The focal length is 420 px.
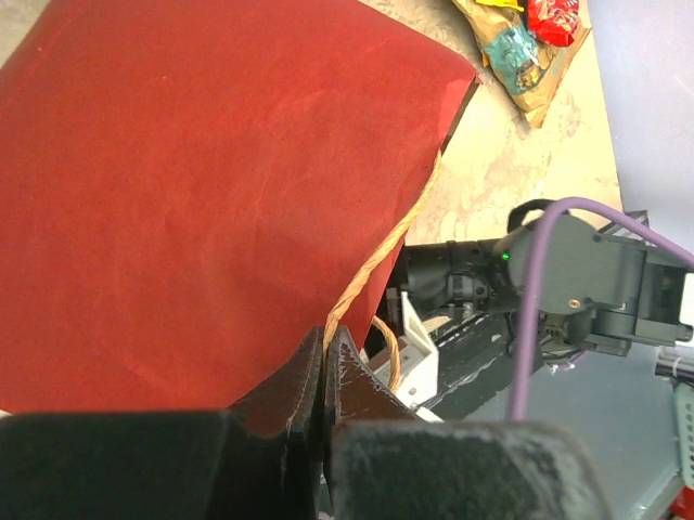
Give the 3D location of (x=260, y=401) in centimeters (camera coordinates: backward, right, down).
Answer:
(-8.2, -1.8, 2.7)

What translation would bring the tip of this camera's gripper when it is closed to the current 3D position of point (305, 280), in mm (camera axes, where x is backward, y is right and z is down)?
(-19, -10, -18)

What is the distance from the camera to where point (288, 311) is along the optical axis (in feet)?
0.55

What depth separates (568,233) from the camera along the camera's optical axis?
227 millimetres

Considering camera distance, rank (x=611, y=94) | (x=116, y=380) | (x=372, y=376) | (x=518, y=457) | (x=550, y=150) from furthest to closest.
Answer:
(x=611, y=94) → (x=550, y=150) → (x=116, y=380) → (x=372, y=376) → (x=518, y=457)

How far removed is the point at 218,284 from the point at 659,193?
0.82 metres

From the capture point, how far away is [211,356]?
0.549ft

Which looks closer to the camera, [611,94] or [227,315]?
[227,315]

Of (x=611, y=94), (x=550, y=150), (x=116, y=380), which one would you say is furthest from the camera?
(x=611, y=94)

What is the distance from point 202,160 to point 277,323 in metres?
0.07

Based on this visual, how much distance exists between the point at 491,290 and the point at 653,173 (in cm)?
63.1

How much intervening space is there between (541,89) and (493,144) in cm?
9.0

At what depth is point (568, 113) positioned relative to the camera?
651 millimetres

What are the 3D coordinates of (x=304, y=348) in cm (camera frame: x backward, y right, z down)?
(-11.9, -1.4, 2.4)

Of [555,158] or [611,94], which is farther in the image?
[611,94]

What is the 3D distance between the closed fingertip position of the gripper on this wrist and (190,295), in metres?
0.06

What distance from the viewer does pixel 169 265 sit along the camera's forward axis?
0.568 ft

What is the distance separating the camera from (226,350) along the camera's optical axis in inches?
6.56

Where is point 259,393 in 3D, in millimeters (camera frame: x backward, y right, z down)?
(-87, -19, 27)

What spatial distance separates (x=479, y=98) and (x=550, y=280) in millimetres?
405

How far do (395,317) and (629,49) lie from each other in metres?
0.70

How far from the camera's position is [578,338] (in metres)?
0.29

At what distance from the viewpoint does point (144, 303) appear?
0.17 m

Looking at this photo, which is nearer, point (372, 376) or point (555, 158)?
point (372, 376)

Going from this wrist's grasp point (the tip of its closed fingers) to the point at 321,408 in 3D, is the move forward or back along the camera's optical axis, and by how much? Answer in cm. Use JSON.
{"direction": "back", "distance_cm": 6.5}

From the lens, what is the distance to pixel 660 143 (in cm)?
69.5

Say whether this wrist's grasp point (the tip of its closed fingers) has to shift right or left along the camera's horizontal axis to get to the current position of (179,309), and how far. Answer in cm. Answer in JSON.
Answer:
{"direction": "left", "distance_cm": 6.1}
